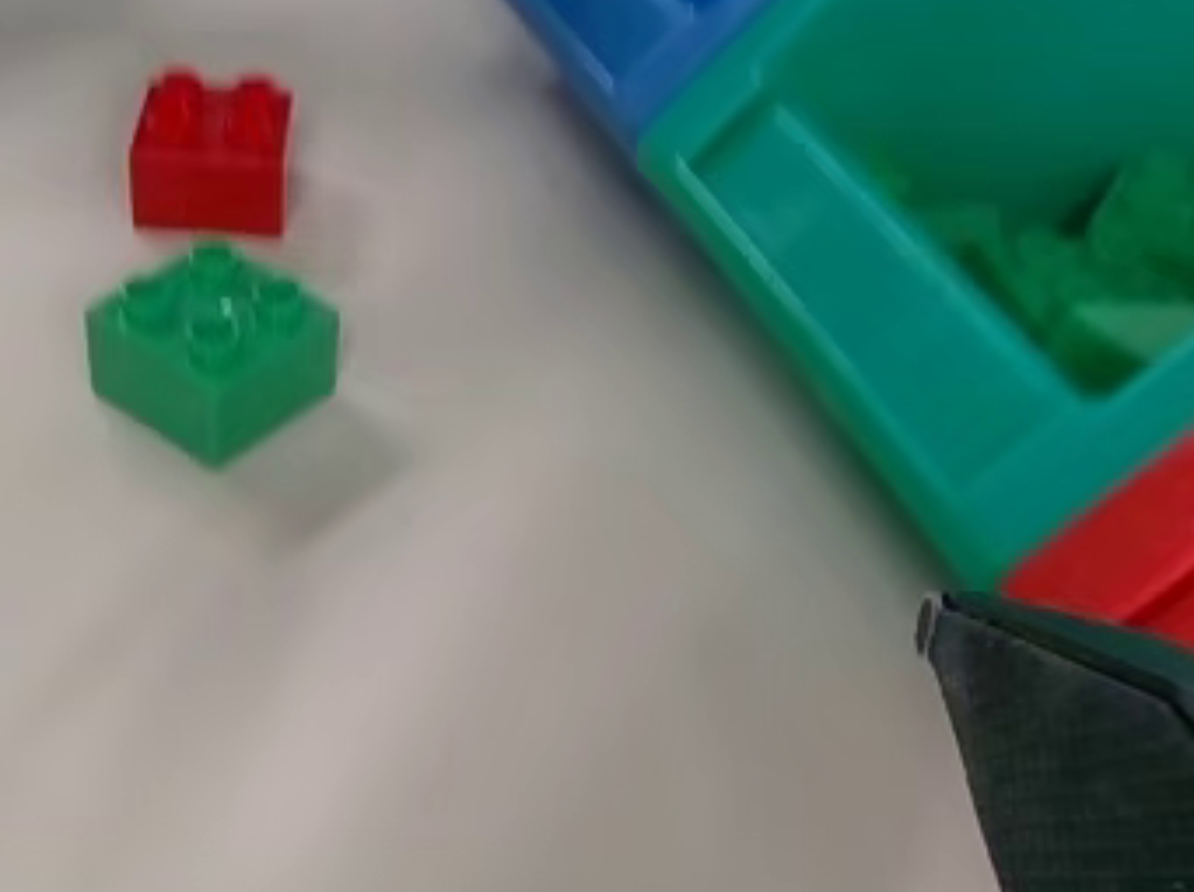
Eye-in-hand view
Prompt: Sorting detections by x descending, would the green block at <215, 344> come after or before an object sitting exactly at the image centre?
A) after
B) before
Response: A

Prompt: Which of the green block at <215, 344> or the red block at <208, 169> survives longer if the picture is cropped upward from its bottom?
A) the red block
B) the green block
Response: A

